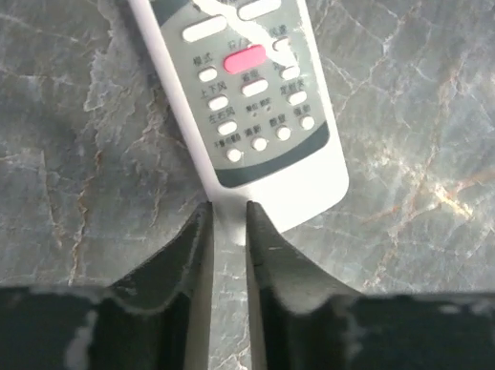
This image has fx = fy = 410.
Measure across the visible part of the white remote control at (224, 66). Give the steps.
Real size ≈ 5.4 cm
Edge pixels: (164, 91), (312, 32)
Apparent size = √((312 − 164)² + (91 − 32)²) = 159 px
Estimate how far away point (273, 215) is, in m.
0.16
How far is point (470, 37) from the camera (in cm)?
18.1
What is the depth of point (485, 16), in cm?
18.1
